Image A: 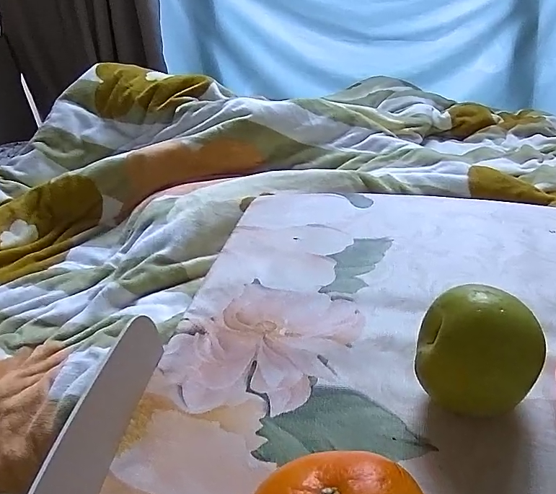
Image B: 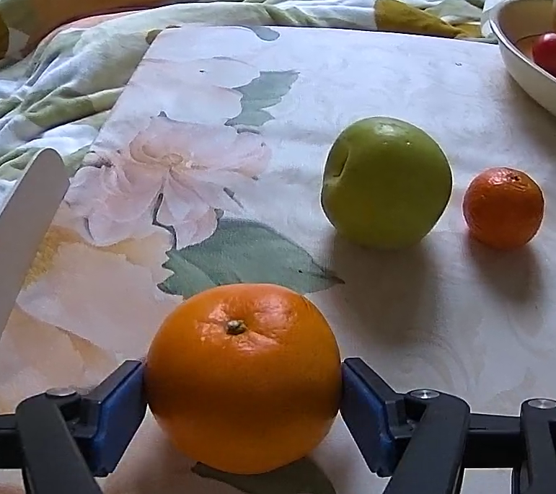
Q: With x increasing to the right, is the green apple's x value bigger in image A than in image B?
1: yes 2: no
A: 1
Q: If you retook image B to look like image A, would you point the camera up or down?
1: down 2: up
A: 2
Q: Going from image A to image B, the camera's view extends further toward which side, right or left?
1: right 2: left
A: 1
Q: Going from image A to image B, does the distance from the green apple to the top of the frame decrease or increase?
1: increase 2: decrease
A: 2
